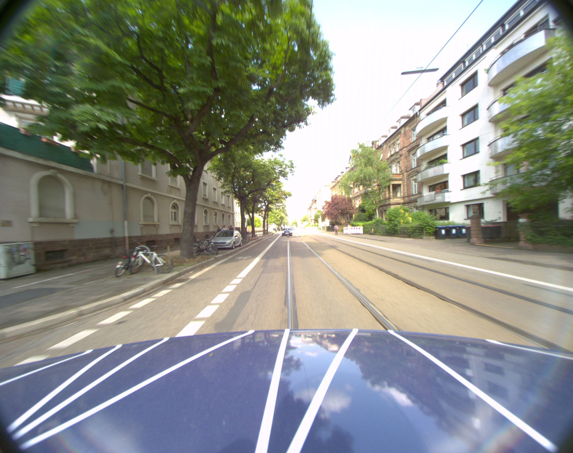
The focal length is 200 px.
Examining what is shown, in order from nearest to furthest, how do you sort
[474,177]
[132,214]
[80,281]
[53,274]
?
[80,281] < [53,274] < [132,214] < [474,177]

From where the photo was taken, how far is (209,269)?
850cm

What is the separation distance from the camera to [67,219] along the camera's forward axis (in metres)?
8.26

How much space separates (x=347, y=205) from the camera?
44.3 m

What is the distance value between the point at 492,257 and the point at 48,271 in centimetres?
1799

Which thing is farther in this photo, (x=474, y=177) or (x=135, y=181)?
(x=474, y=177)

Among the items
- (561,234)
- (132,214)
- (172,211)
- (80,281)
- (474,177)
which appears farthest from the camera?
(474,177)

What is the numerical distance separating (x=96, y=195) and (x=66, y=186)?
4.39 ft

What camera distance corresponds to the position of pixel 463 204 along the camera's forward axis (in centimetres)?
1932

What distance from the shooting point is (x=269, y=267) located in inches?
328

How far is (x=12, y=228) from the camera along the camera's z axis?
6.61 m

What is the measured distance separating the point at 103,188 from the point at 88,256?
3.37 metres

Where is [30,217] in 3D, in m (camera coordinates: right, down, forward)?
(-9.02, -0.39, 7.05)

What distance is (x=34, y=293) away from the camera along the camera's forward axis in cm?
539

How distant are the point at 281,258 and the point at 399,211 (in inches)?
626

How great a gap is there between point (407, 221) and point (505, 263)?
1262cm

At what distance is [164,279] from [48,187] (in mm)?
6101

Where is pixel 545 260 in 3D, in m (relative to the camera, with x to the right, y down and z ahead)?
(9.66, 1.18, 7.55)

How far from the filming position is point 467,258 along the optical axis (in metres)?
9.07

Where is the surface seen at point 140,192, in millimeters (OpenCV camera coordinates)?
(-9058, -2206, 12354)

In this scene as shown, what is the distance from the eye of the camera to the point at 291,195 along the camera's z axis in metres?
42.6

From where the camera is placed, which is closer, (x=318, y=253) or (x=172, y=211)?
(x=318, y=253)

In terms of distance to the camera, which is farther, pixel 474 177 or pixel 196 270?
pixel 474 177
